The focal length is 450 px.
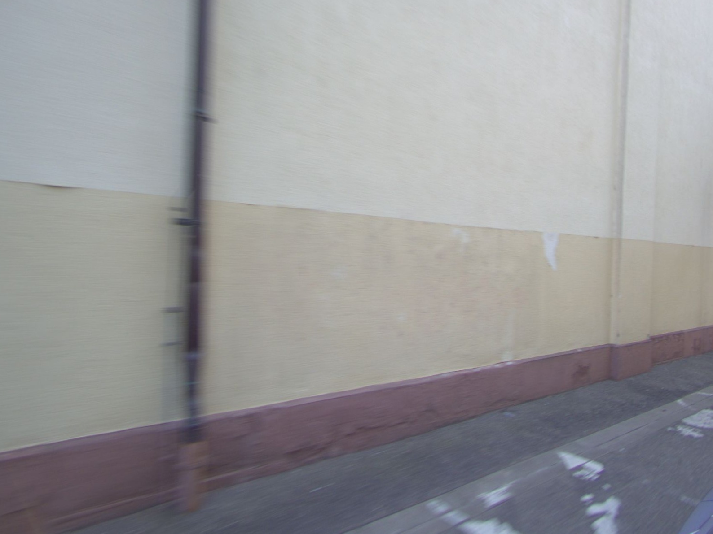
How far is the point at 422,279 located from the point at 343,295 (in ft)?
2.64

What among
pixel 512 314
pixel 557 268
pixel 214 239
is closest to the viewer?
pixel 214 239

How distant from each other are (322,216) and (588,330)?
3.74 m

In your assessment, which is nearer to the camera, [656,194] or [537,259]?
[537,259]

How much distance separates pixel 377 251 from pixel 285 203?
33.7 inches

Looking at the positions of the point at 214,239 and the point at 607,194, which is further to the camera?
the point at 607,194

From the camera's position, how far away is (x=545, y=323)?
4753mm

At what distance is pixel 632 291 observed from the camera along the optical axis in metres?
5.60

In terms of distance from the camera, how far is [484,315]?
4213 millimetres

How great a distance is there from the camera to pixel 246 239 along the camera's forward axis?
9.73 feet

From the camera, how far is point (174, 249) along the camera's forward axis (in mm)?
2717

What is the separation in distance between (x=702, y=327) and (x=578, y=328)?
11.6 feet

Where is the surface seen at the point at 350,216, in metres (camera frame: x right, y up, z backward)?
(-0.04, 0.37, -3.39)

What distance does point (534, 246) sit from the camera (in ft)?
15.2

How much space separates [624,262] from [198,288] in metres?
5.12

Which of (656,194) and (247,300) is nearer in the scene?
(247,300)

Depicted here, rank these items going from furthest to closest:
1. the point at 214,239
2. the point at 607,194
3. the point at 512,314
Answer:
the point at 607,194 > the point at 512,314 > the point at 214,239

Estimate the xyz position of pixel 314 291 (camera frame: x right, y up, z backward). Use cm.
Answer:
(-30, -17, -325)

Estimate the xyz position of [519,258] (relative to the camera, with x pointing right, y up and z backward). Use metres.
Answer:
(1.66, 0.09, -4.48)

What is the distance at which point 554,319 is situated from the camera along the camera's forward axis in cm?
484

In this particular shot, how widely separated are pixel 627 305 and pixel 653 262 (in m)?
0.87

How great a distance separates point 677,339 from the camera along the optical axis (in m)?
6.52

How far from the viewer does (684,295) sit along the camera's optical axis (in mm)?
6713
